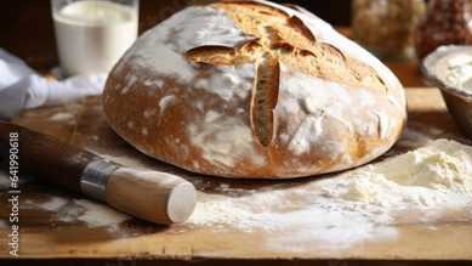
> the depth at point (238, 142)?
~0.816 m
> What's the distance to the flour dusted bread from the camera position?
~0.828 m
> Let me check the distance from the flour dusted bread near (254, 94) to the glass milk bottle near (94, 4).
~0.298 m
